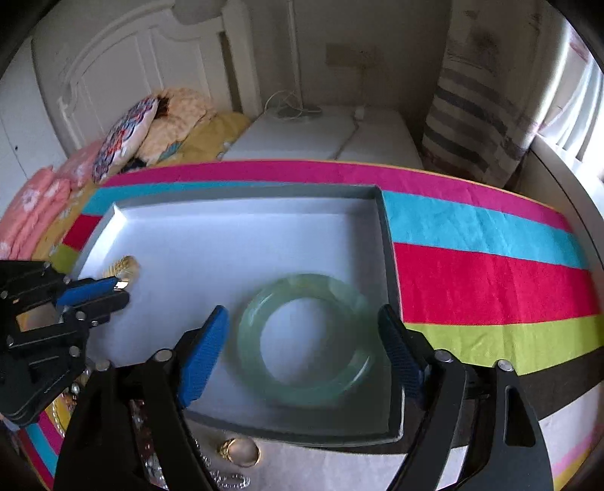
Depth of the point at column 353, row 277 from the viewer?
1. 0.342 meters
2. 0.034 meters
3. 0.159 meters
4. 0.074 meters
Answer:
3
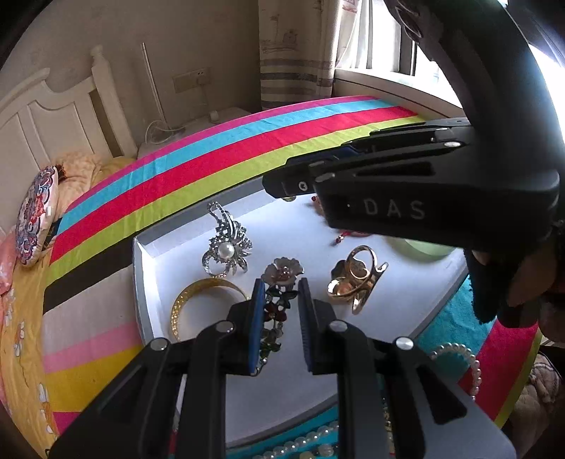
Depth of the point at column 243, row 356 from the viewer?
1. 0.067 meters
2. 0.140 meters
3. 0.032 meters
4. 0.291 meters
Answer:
1
